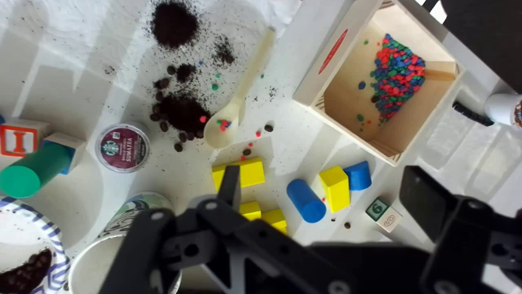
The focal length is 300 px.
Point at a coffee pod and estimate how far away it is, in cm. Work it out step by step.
Location: (122, 148)
Edges: (108, 168), (136, 127)
Apparent span = √((136 - 108)² + (168 - 127)²) = 50 px
True span ≈ 4.9 cm
Depth = focal length × true span / apparent span = 300 × 4.9 / 50 = 29.4 cm
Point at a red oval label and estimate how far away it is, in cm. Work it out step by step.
Location: (333, 51)
Edges: (318, 74), (348, 29)
Apparent span = √((348 - 318)² + (74 - 29)²) = 54 px
True span ≈ 5.4 cm
Depth = focal length × true span / apparent span = 300 × 5.4 / 54 = 30.0 cm
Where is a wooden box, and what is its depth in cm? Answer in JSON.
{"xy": [316, 86], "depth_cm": 30.9}
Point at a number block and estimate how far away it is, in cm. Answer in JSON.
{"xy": [383, 215], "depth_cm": 39.8}
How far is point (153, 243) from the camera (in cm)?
9.4
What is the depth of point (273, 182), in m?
0.381
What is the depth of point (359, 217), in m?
0.427
